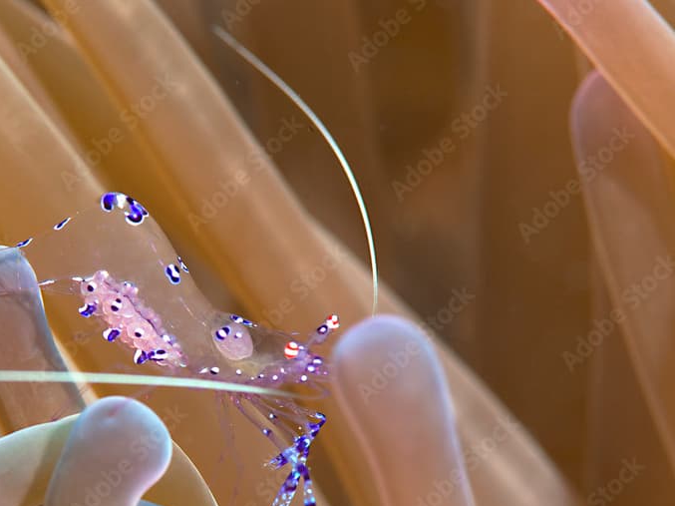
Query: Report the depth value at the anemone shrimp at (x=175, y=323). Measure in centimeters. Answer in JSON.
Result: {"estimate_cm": 6.6}
